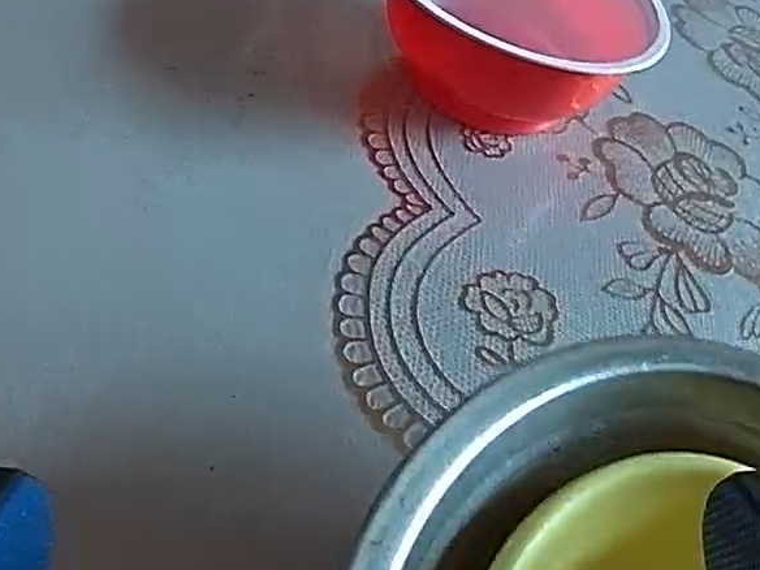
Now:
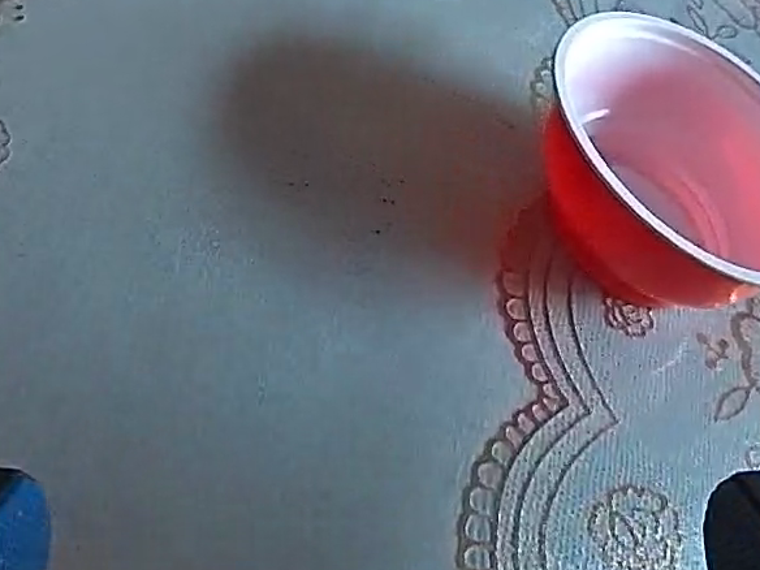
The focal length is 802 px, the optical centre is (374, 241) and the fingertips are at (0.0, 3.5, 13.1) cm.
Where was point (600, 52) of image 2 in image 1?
out of view
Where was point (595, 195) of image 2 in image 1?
[429, 30]
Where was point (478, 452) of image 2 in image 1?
[347, 246]
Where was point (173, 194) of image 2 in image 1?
[79, 89]
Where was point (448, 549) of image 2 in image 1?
[325, 322]
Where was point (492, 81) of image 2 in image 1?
out of view
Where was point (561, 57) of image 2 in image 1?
out of view
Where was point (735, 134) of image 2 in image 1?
out of view
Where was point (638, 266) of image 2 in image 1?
[481, 86]
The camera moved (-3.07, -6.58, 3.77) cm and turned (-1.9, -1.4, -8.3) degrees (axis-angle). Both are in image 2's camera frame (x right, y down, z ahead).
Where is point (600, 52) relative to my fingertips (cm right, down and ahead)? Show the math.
Same point in image 1: out of view, so can't triangulate
Depth by eye: about 26.6 cm
Right of the camera: about 7.9 cm
Down from the camera: about -6.6 cm
Offset = (right, down, depth) - fingertips = (7.9, -6.6, 26.6) - (0.0, 3.5, 13.1) = (7.9, -10.1, 13.5) cm
Between the fingers? no
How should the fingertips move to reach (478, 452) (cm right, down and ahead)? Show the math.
Same point in image 1: (347, 246)
Lens distortion: small
With the camera's turn undone = (347, 246) rotated by (1.9, 1.4, 8.3) degrees = (368, 217)
Disparity in y = 217 - 452 = -235 px
Pixels from centre = 217 - 241 = -24 px
Depth = (focal length * move down - pixels from centre * move ahead) / disparity = (802 * (-6.58) - (-24) * 3.77) / (-235) = (-5277.16 - (-90.48)) / (-235) = -5186.68 / (-235) = 22.1 cm
Right of the camera: about 2.9 cm
Down from the camera: about 6.0 cm
Offset = (right, down, depth) - fingertips = (2.9, 6.0, 22.1) - (0.0, 3.5, 13.1) = (2.9, 2.5, 9.0) cm
Between the fingers? no
